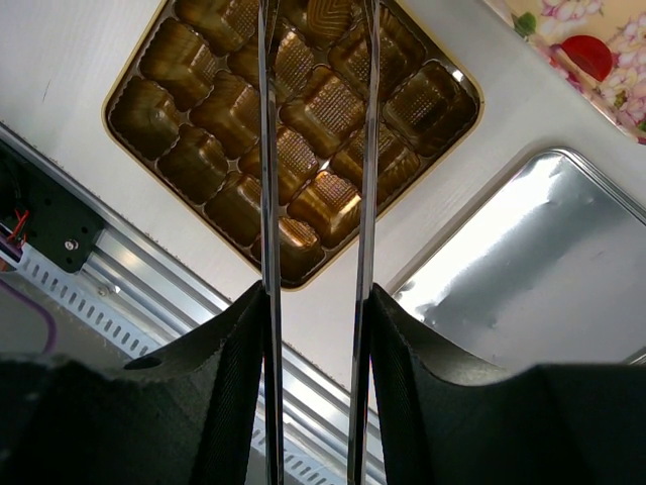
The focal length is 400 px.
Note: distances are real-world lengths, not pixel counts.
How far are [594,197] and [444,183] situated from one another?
0.327 feet

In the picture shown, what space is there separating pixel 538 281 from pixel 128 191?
0.341 metres

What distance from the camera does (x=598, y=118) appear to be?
251mm

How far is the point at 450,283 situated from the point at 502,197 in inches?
2.99

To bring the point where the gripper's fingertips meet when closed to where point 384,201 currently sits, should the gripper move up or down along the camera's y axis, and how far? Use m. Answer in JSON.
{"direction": "up", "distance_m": 0.043}

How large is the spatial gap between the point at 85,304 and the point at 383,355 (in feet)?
1.273

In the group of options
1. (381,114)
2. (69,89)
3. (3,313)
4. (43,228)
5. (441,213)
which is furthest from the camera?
(3,313)

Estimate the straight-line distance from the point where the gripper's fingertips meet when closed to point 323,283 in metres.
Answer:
0.185

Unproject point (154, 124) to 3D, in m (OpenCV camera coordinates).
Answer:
(-0.123, -0.085, 0.284)

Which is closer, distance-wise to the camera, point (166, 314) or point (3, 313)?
point (166, 314)

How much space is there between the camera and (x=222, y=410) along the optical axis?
76 millimetres

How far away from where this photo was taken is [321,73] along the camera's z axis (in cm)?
25.8

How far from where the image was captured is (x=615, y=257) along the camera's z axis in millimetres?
279

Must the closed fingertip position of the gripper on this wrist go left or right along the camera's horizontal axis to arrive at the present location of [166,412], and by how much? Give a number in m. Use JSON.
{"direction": "left", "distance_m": 0.017}

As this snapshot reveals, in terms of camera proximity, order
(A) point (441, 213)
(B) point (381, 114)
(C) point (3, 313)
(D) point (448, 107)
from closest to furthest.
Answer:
(D) point (448, 107) < (B) point (381, 114) < (A) point (441, 213) < (C) point (3, 313)

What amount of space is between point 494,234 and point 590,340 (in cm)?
11.7

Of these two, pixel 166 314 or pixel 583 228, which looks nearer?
pixel 583 228

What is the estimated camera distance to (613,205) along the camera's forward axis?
0.267 metres

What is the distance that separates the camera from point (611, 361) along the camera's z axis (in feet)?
1.007

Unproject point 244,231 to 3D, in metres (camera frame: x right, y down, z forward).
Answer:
(-0.056, -0.007, 0.278)

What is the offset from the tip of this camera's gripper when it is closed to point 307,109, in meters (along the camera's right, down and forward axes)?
(-0.009, -0.107, 0.117)

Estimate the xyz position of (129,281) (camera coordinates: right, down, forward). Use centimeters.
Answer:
(-18.4, 3.7, 37.2)

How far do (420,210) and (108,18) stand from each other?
27.1cm

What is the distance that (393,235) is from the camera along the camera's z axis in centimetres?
30.7

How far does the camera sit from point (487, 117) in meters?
0.264

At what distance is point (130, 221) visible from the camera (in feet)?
1.148

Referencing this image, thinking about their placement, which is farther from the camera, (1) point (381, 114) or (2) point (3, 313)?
(2) point (3, 313)
